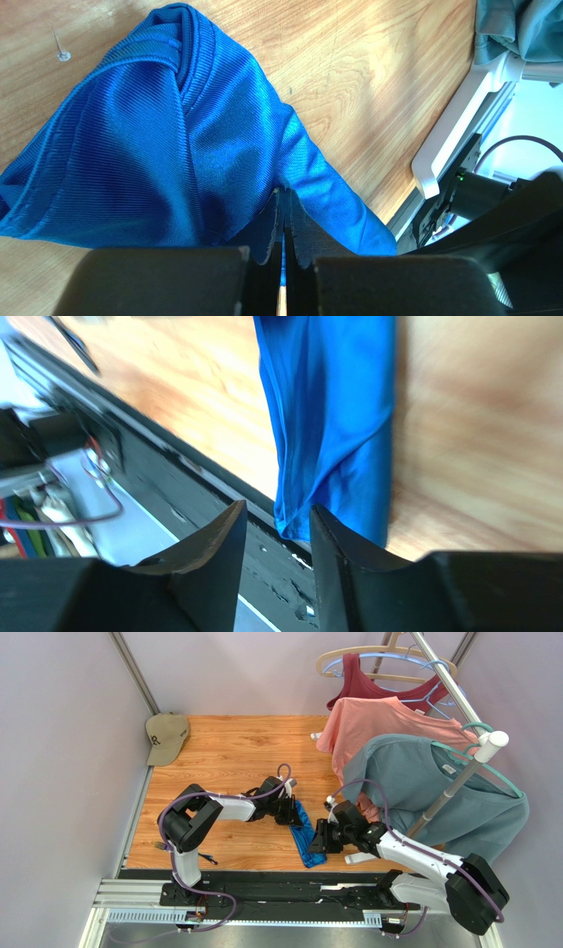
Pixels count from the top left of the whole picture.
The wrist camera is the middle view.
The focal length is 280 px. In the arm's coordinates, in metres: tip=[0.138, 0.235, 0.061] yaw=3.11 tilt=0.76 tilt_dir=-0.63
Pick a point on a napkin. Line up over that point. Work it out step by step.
Napkin: pixel (330, 415)
Where the gripper would land: (313, 479)
Error right in the image ~ 0.004 m
Error up in the image ~ 0.039 m
Image right, in the arm's axes = (cos(yaw), sin(yaw)) = (cos(3.11), sin(3.11)) = (-1.000, 0.032)
Image up, in the arm's axes = (-sin(yaw), cos(yaw)) = (-0.032, -1.000)
Move = error right * image right + error up * image up = 0.004 * (-1.000, 0.032) + 0.039 * (-0.032, -1.000) = (-0.005, -0.039) m
New position = tip + move = (0.138, 0.235) + (-0.005, -0.039) = (0.133, 0.196) m
Length of the move = sqrt((-0.005)**2 + (-0.039)**2) = 0.039 m
Already lined up (within 0.02 m)? 0.039 >= 0.02, so no
